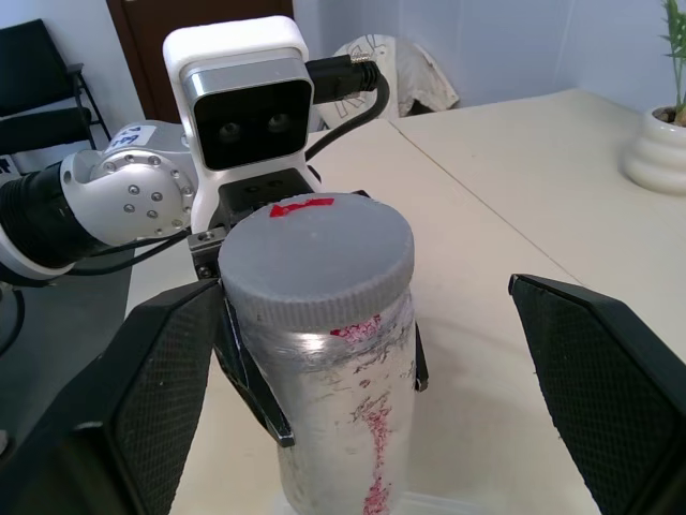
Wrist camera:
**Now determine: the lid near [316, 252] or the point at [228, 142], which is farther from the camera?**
The point at [228, 142]

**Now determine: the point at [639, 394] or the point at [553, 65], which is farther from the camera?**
The point at [553, 65]

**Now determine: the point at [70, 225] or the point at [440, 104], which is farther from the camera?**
The point at [440, 104]

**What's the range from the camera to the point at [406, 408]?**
12.9 cm

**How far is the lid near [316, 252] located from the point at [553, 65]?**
93.3 cm

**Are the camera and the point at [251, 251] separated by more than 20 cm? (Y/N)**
N

